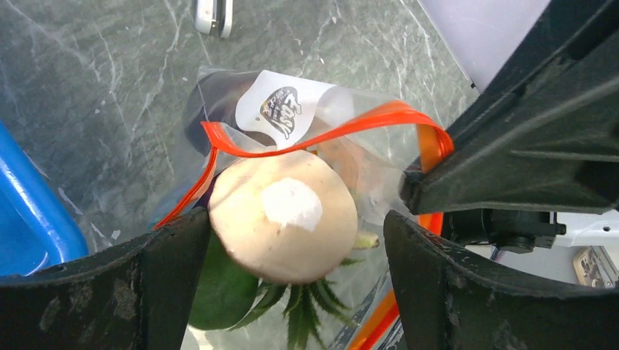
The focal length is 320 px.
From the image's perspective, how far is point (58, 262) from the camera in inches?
6.94

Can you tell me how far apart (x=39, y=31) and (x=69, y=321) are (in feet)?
1.16

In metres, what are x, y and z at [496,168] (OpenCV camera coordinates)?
(0.063, -0.003, 0.105)

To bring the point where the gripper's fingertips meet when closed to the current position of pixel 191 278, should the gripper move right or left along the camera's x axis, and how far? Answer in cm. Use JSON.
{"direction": "left", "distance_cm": 4.1}

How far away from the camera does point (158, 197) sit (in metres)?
0.32

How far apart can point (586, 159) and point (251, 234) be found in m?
0.12

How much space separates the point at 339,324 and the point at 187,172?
255 mm

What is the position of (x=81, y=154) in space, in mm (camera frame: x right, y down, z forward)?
(-214, -21, 294)

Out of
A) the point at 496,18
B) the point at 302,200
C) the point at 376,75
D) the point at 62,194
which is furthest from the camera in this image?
the point at 496,18

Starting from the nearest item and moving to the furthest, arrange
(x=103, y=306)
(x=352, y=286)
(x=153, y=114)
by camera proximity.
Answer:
(x=103, y=306) < (x=153, y=114) < (x=352, y=286)

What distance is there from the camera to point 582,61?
0.09 meters

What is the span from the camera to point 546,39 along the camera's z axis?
0.10m

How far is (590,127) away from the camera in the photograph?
104 millimetres

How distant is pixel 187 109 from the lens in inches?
13.32

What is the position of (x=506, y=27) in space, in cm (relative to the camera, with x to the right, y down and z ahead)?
(34.2, -25.9, 53.8)

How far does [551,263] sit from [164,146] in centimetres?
71.8

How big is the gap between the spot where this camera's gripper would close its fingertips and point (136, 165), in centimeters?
23.6

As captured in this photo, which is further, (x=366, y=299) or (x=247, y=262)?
(x=366, y=299)

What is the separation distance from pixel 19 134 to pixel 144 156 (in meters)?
0.10

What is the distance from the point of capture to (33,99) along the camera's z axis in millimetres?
284

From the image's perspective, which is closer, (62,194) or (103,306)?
(103,306)

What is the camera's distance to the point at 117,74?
31.9cm

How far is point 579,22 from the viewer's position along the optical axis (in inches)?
3.78

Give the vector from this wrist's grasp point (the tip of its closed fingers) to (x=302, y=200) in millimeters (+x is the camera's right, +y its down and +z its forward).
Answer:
(3, -8, -17)

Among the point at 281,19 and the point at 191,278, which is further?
the point at 281,19

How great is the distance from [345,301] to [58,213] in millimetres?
319

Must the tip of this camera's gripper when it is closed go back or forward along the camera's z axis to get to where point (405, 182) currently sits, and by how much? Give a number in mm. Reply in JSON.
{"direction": "back", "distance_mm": 37}
